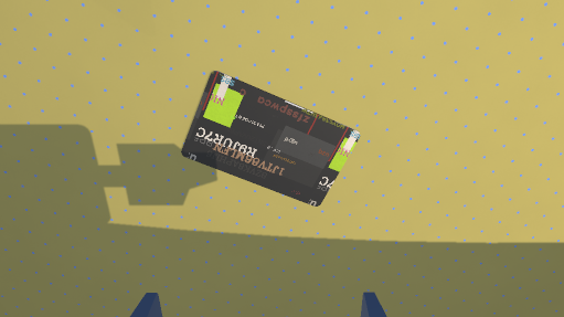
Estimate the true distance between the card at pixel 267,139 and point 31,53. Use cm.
12.5 cm
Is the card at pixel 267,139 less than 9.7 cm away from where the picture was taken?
no
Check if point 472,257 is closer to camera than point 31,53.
no
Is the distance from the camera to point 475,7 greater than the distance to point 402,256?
no
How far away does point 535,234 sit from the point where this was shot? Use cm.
27.0 cm
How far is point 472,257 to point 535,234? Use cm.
4.0 cm
